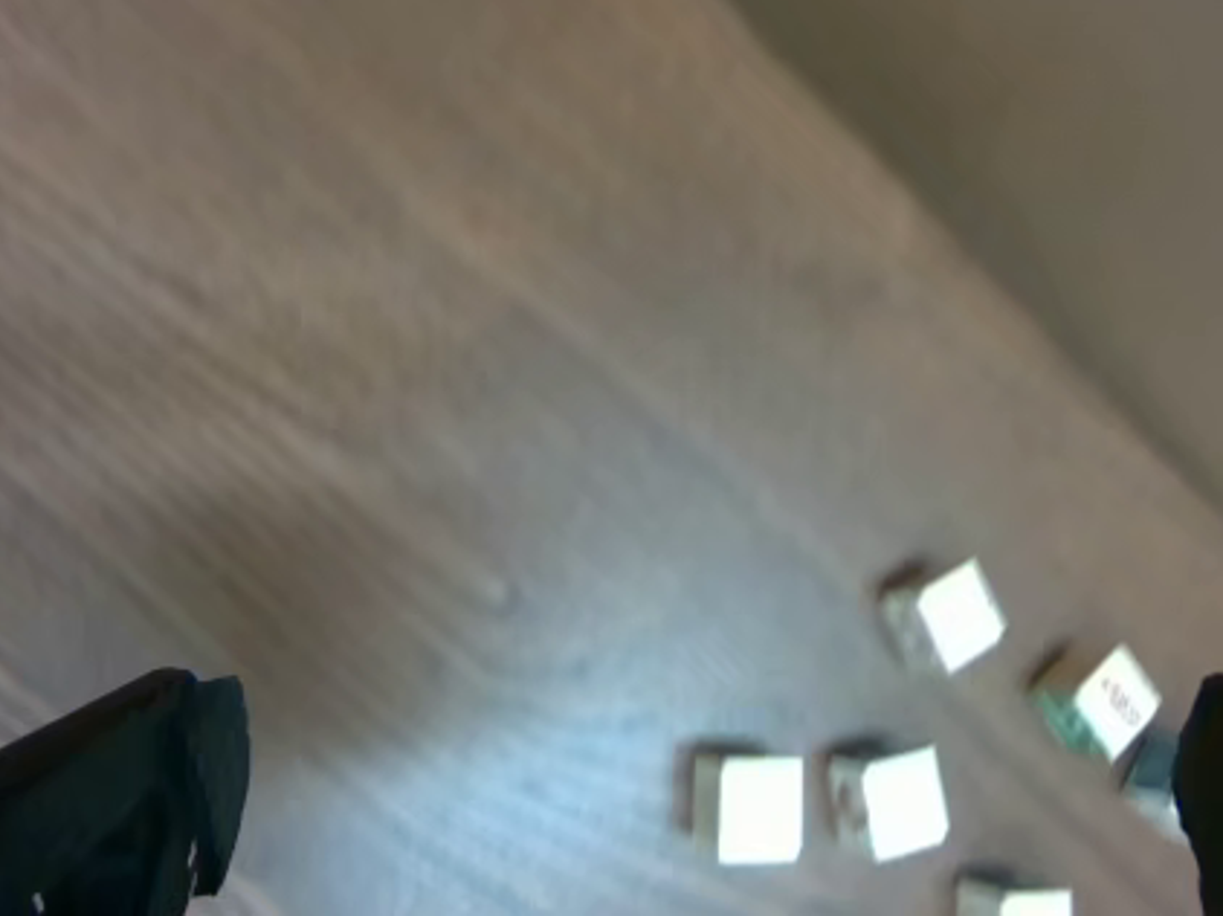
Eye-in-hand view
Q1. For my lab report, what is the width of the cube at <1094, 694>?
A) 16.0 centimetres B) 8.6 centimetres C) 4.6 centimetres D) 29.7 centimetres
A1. C) 4.6 centimetres

